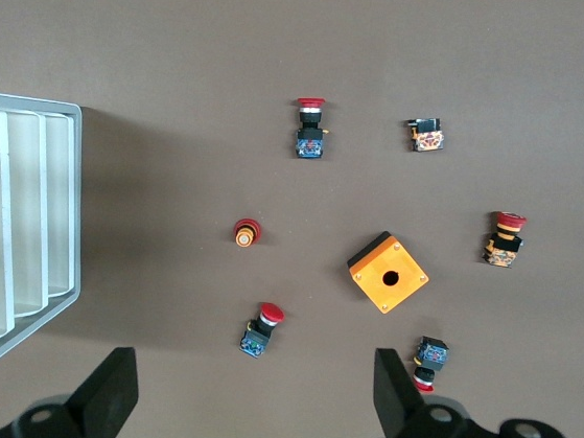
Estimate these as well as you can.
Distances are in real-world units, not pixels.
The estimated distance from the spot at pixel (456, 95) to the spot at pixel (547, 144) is 15.0 cm.
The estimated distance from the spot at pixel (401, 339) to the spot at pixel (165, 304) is 36.8 cm.
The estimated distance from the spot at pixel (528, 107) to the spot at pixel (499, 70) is 6.4 cm.
